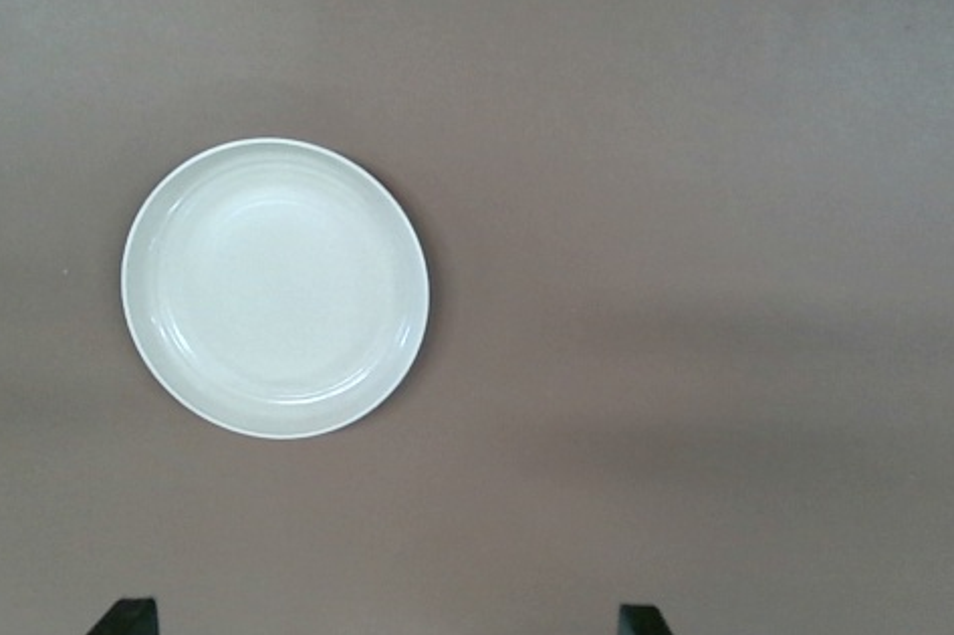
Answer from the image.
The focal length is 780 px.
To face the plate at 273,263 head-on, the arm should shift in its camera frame up.
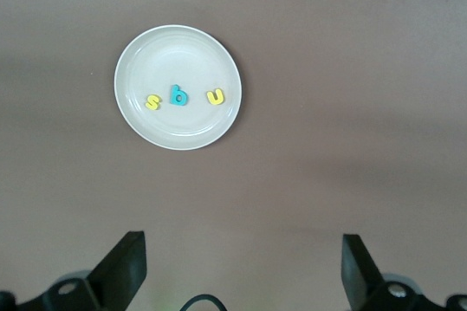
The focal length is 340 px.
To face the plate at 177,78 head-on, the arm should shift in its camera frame up.
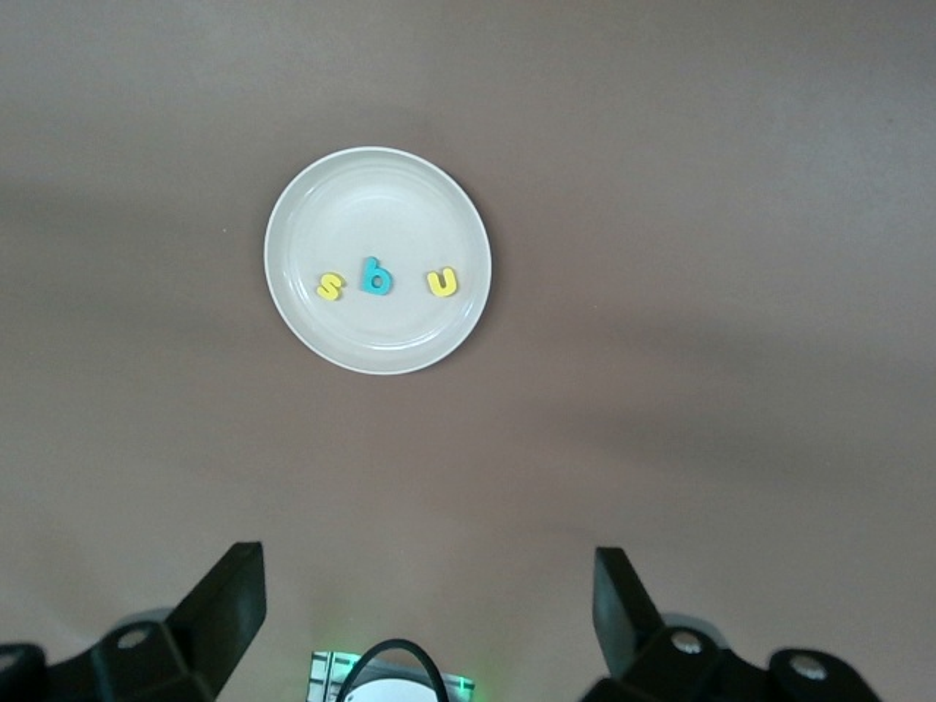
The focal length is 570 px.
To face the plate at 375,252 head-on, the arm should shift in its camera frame up.
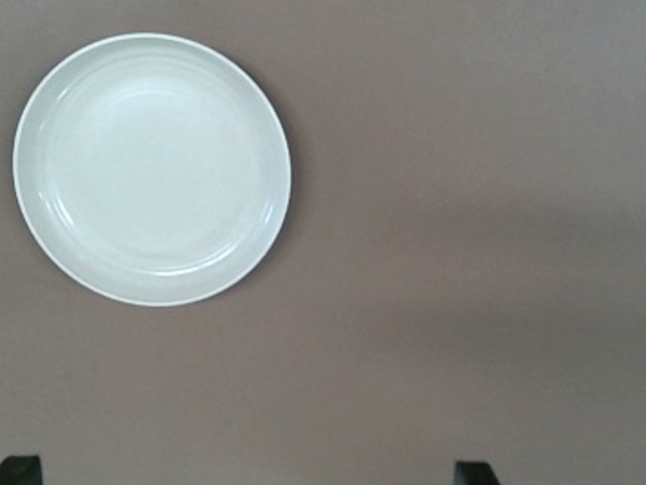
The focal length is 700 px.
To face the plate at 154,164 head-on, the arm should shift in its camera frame up.
